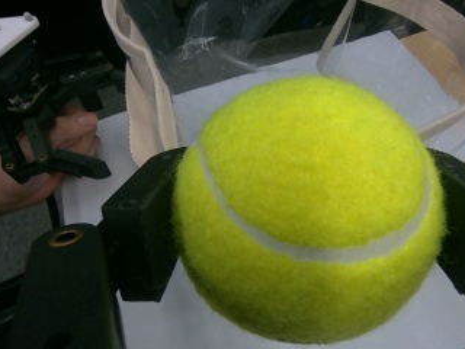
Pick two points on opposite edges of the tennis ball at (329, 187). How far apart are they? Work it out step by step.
True size ≈ 6.6 cm
Opposite edges: (211, 306), (400, 117)
Apparent size = √((400 − 211)² + (306 − 117)²) = 267 px
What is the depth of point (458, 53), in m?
0.262
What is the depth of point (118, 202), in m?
0.072
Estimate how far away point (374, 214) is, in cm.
6.5
